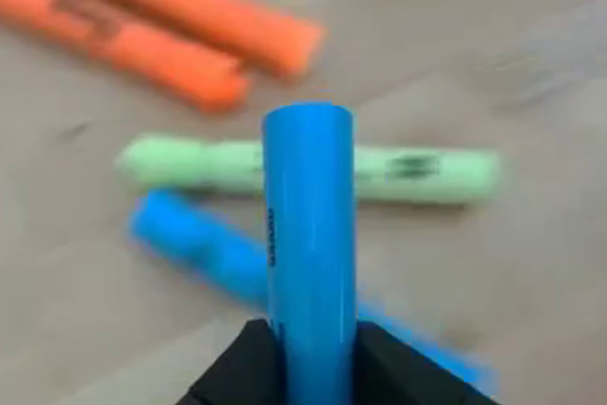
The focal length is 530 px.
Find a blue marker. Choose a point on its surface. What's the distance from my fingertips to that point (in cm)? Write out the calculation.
Where the fingertips would meet: pixel (307, 343), depth ≈ 11.0 cm
Blue marker: pixel (306, 244), depth ≈ 9.8 cm
Forward = object depth − fingertip depth = 9.8 − 11.0 = -1.2 cm
Right of the fingertips ≈ -0.1 cm
Down from the fingertips ≈ -2.0 cm
Straight-line distance = √(forward² + right² + down²) = √((-1.2)² + (-0.1)² + (-2.0)²) = 2.3 cm
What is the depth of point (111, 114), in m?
0.197
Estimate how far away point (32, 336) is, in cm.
17.6
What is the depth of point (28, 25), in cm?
19.4
